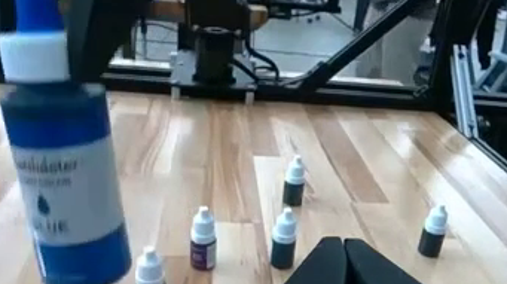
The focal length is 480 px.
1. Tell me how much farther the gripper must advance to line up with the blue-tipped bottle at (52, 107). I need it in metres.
About 0.061 m.
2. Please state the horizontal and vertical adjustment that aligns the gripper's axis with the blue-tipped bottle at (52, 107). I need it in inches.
The gripper should go 3.7 in left and 0.9 in up.
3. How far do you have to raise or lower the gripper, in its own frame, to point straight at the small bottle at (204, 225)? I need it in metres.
The gripper's vertical error to the small bottle at (204, 225), expressed in its own frame, is 0.094 m down.
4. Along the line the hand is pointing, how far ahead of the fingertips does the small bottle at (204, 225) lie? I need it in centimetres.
About 22.1 cm along the axis.
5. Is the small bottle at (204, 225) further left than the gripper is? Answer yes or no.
yes
